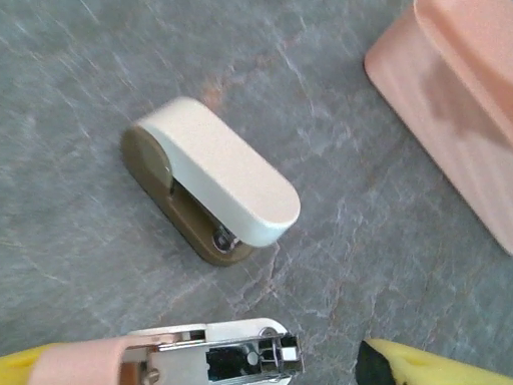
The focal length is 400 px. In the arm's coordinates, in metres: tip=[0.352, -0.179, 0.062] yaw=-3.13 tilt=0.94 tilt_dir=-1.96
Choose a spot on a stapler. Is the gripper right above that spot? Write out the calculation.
Stapler: at (168, 380)
Spot straight below the gripper: (170, 364)
Offset right in the image ≈ -0.001 m
Offset up in the image ≈ -0.005 m
Image right, in the arm's axes = (cos(yaw), sin(yaw)) = (cos(-3.13), sin(-3.13)) = (-1.000, -0.012)
Image up, in the arm's axes = (-sin(yaw), cos(yaw)) = (0.012, -1.000)
Move = offset right × image right + offset up × image up = -0.001 × (-1.000, -0.012) + (-0.005) × (0.012, -1.000) = (0.001, 0.005) m
Target = tip + move = (0.352, -0.179) + (0.001, 0.005) = (0.353, -0.174) m
Distance to move = √(0.001² + 0.005²) = 0.005 m
Lined up (within 0.02 m)? 0.005 < 0.02, so yes
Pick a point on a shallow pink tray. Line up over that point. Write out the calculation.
Shallow pink tray: at (473, 105)
Spot straight below the gripper: (170, 364)
Offset right in the image ≈ 0.157 m
Offset up in the image ≈ 0.129 m
Image right, in the arm's axes = (cos(yaw), sin(yaw)) = (cos(-3.13), sin(-3.13)) = (-1.000, -0.012)
Image up, in the arm's axes = (-sin(yaw), cos(yaw)) = (0.012, -1.000)
Move = offset right × image right + offset up × image up = 0.157 × (-1.000, -0.012) + 0.129 × (0.012, -1.000) = (-0.155, -0.131) m
Target = tip + move = (0.352, -0.179) + (-0.155, -0.131) = (0.197, -0.310) m
Distance to move = √((-0.155)² + (-0.131)²) = 0.203 m
Lined up before moving (within 0.02 m)? 0.203 ≥ 0.02, so no
